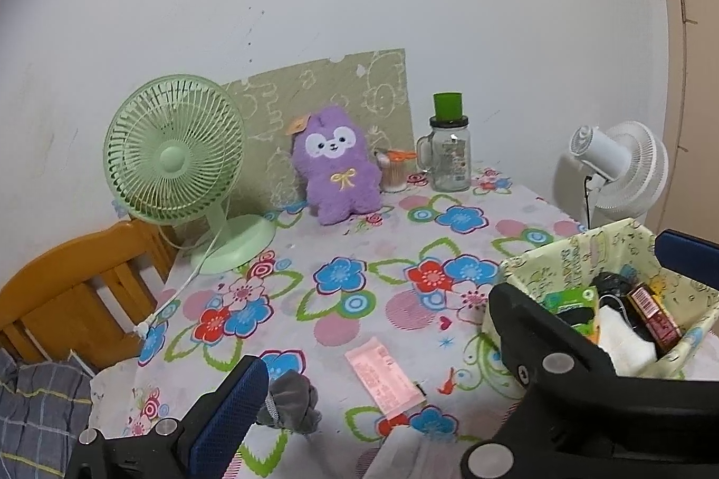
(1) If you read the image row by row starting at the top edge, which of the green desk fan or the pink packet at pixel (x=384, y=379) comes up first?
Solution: The green desk fan.
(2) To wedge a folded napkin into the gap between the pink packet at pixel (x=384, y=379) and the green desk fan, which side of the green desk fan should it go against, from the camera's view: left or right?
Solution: Right.
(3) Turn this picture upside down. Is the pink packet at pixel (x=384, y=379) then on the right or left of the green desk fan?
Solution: Left.
